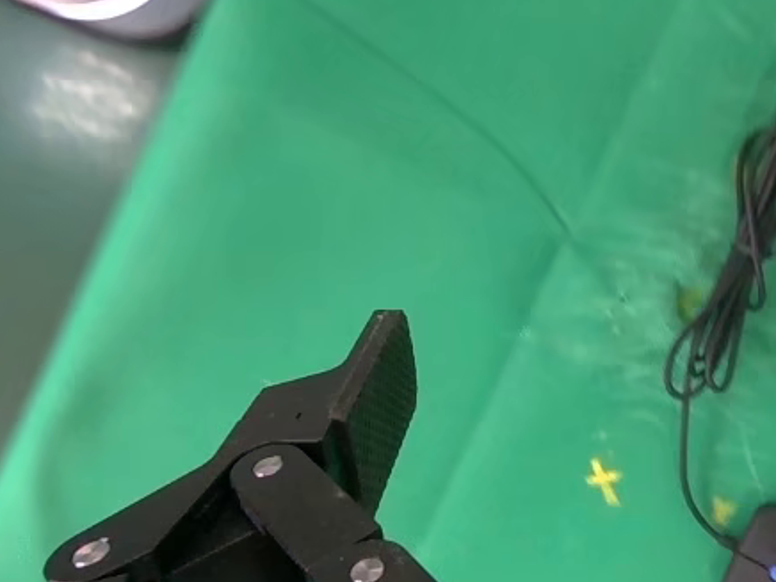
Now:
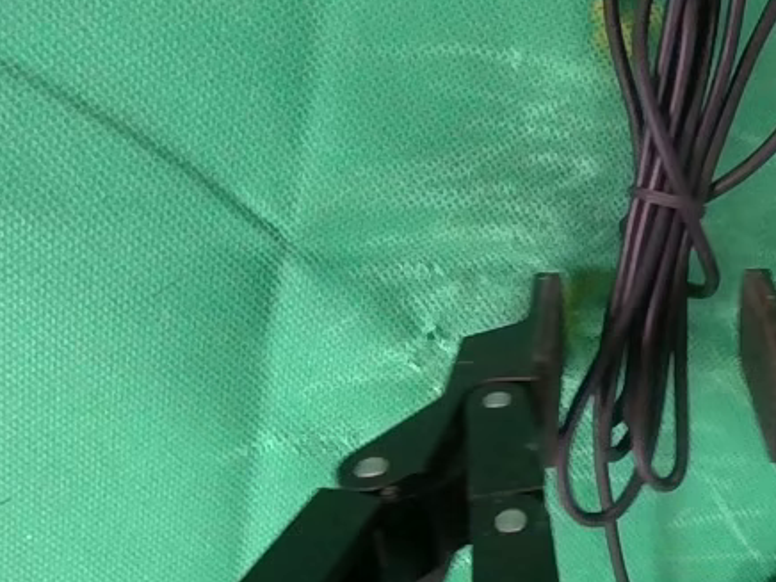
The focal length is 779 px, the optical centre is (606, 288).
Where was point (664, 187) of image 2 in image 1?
[747, 244]
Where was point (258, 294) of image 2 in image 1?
[547, 256]
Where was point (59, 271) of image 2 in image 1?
[469, 222]
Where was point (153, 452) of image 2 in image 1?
[474, 322]
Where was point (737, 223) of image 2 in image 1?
out of view
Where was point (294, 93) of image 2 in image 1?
[592, 167]
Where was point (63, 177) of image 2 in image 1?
[487, 181]
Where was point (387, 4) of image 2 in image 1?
[642, 138]
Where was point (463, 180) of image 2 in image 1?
[654, 225]
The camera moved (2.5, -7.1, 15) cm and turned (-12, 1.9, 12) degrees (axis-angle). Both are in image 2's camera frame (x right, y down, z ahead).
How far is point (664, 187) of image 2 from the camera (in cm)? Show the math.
In image 1: (747, 244)
Lens distortion: small
With the camera's turn undone = (747, 244) rotated by (12, -1.9, -12) degrees = (695, 51)
Parallax in y = 51 - 187 = -136 px
Pixels from centre = 51 - 288 = -237 px
Depth = (focal length × move down - pixels from centre × move ahead) / parallax = (779 × (-7.1) - (-237) × 15) / (-136) = (-5530.9 - (-3555)) / (-136) = -1975.9 / (-136) = 14.5 cm
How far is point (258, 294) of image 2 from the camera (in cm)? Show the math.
In image 1: (547, 256)
Lens distortion: small
With the camera's turn undone = (547, 256) rotated by (12, -1.9, -12) degrees = (496, 106)
Parallax in x = 496 - 258 = 238 px
Pixels from centre = 496 - 606 = -110 px
Depth = (focal length × move right - pixels from centre × move ahead) / parallax = (779 × 2.5 - (-110) × 15) / 238 = (1947.5 - (-1650)) / 238 = 3597.5 / 238 = 15.1 cm
